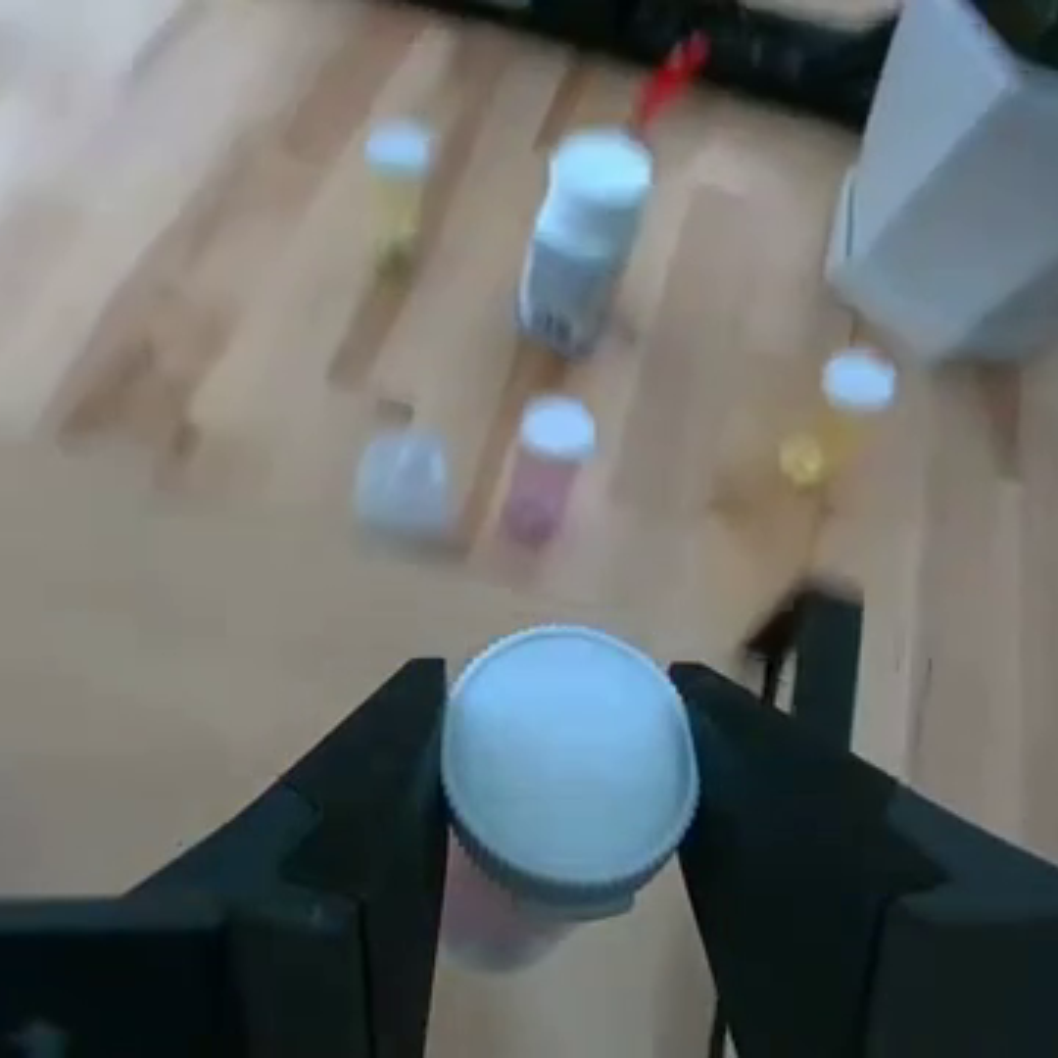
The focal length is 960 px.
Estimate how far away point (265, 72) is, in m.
0.512
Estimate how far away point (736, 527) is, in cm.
39.2
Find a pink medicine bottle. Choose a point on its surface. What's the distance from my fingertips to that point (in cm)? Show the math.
Where the fingertips would meet: pixel (561, 704), depth ≈ 11.0 cm
Pink medicine bottle: pixel (568, 771), depth ≈ 8.6 cm
Forward = object depth - fingertip depth = 8.6 - 11.0 = -2.4 cm
Right of the fingertips ≈ -0.1 cm
Down from the fingertips ≈ 0.2 cm
Total distance = √(forward² + right² + down²) = √((-2.4)² + (-0.1)² + 0.2²) = 2.4 cm
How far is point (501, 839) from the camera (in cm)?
8.3
